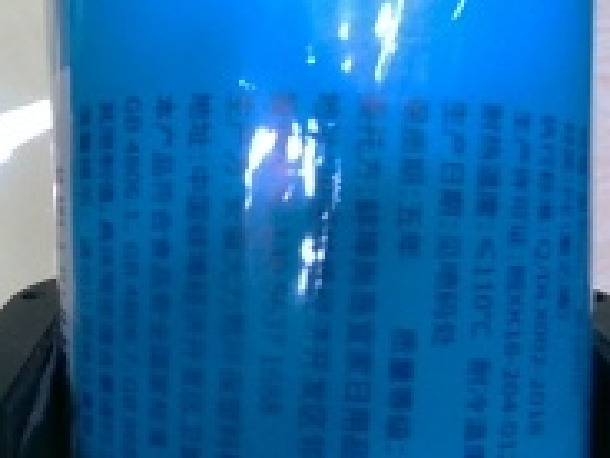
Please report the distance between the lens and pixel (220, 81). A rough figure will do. 6 centimetres
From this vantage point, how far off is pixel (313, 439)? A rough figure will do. 6 centimetres
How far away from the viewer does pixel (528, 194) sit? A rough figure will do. 7 centimetres
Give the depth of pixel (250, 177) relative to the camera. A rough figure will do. 6 centimetres
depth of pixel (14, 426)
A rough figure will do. 7 centimetres
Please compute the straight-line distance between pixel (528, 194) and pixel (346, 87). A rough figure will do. 2 centimetres
